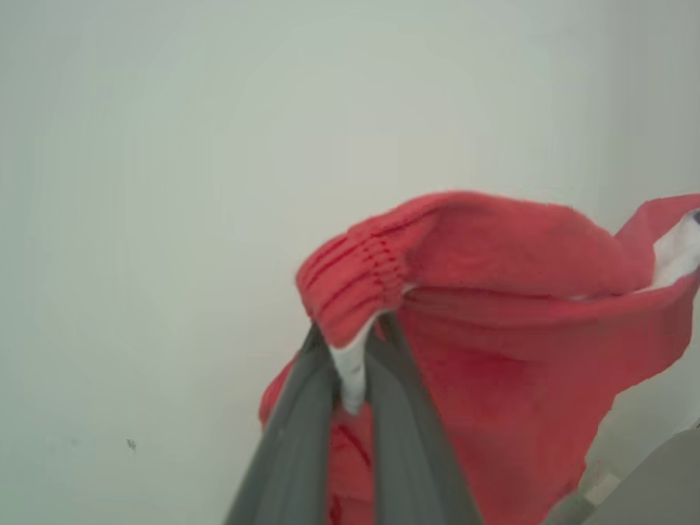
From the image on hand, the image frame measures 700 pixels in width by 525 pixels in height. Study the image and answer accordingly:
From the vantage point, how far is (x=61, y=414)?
0.753 ft

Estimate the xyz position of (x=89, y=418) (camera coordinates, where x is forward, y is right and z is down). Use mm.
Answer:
(238, -171, 102)

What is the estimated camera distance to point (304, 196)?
301 millimetres

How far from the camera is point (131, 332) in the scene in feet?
0.809

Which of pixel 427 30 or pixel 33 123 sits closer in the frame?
pixel 33 123

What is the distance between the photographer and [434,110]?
1.246 feet

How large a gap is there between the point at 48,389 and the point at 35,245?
89 millimetres

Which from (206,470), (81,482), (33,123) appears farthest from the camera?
(206,470)

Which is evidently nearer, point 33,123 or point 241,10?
point 33,123

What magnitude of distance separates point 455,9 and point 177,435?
1.501ft

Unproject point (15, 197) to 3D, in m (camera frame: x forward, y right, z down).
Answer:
(0.208, -0.188, -0.037)

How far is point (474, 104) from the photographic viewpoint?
0.408 metres

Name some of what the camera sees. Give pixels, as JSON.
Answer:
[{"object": "garment", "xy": [520, 328]}]

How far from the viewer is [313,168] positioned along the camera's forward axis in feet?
0.995

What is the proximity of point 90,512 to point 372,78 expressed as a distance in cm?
40.0

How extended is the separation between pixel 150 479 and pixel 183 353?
0.316ft

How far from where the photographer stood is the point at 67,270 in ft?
0.738

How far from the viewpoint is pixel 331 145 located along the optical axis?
0.311 m
